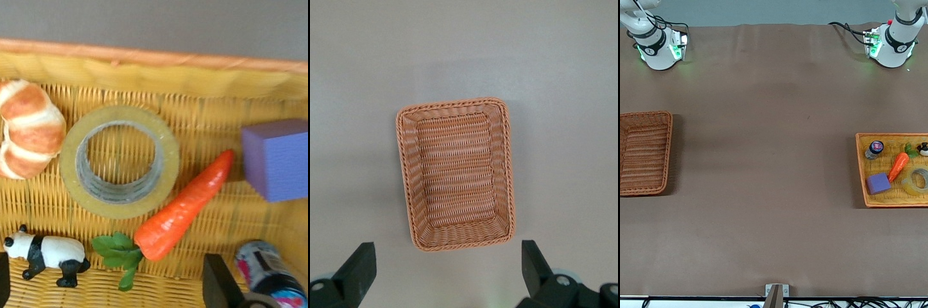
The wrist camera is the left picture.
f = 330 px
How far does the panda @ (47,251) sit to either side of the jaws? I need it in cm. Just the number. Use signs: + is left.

7

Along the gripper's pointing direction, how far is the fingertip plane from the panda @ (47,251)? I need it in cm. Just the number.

18

